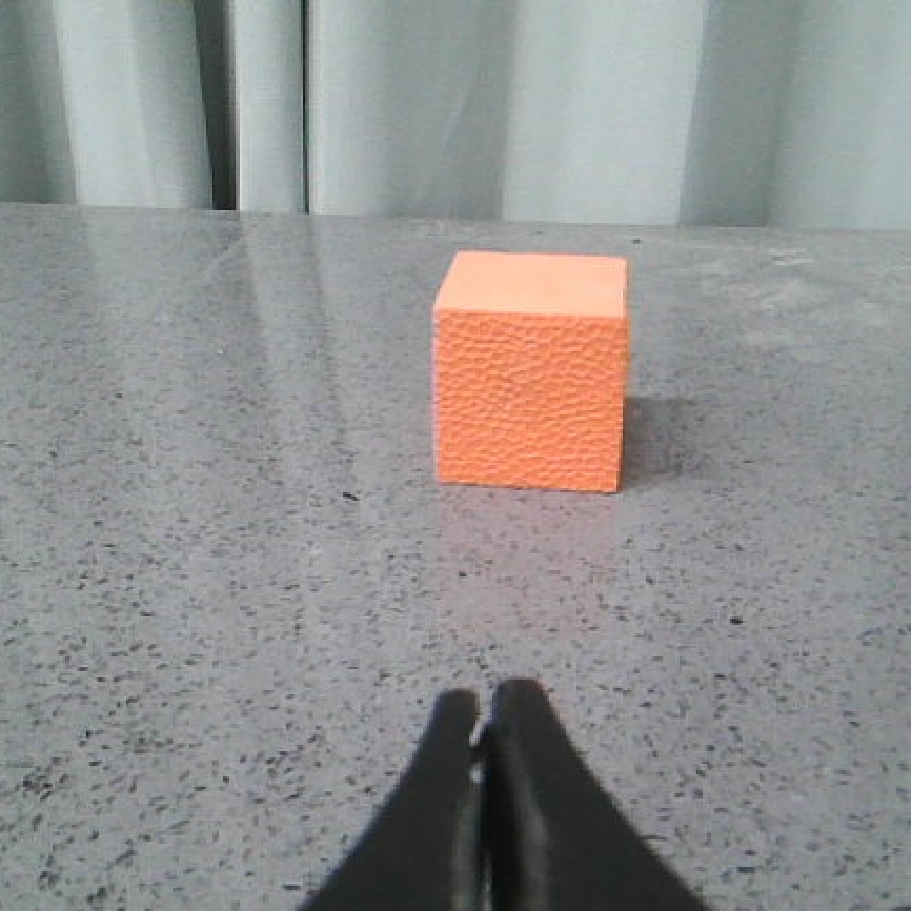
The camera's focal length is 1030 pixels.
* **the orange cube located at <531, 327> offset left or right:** 9 mm right
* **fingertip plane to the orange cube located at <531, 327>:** 206 mm
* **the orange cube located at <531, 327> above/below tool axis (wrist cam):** 6 mm up
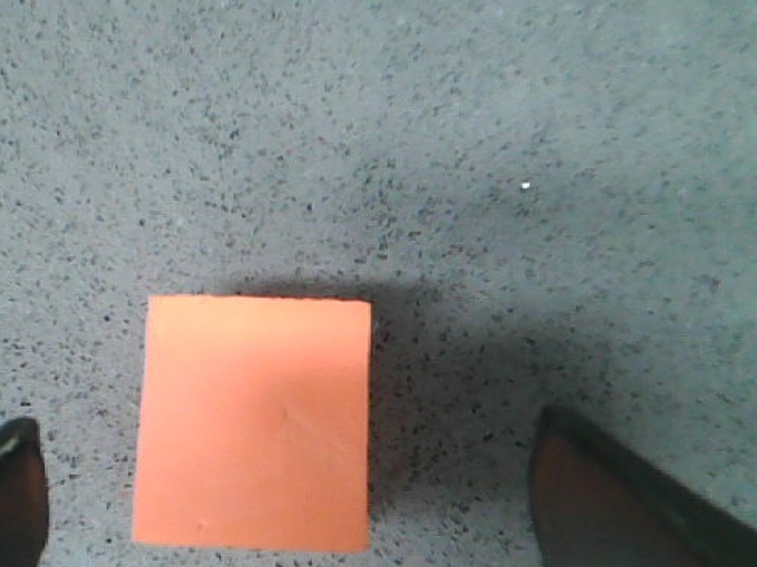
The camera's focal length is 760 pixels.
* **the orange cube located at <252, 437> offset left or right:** 12 mm left
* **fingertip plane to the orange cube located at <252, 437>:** 67 mm
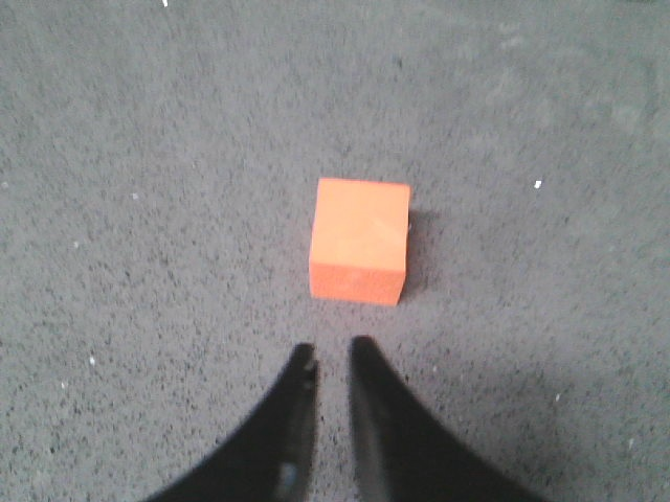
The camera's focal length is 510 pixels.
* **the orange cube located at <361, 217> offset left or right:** 14 mm right
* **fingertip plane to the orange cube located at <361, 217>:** 207 mm
